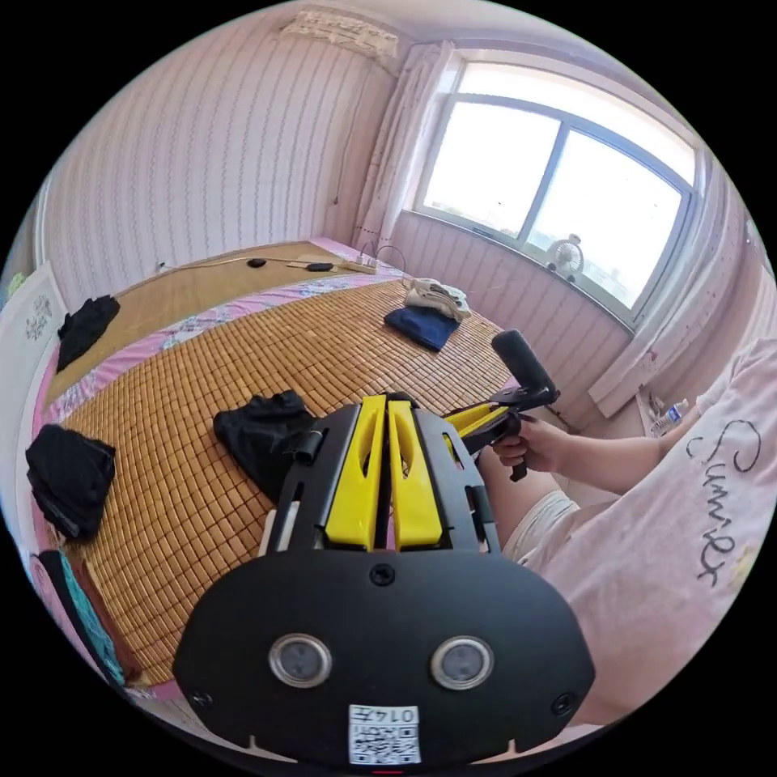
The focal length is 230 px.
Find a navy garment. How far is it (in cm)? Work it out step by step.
Location: (427, 328)
Edges: (395, 310), (448, 338)
Size in the image = sqrt((448 - 395)^2 + (338 - 310)^2) = 60 px
Physical size ≈ 24.6 cm
Distance = focal length * physical size / size in the image = 230 * 24.6 / 60 = 94.3 cm
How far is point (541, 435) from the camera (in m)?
0.263
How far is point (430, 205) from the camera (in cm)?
167.8
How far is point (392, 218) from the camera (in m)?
1.676
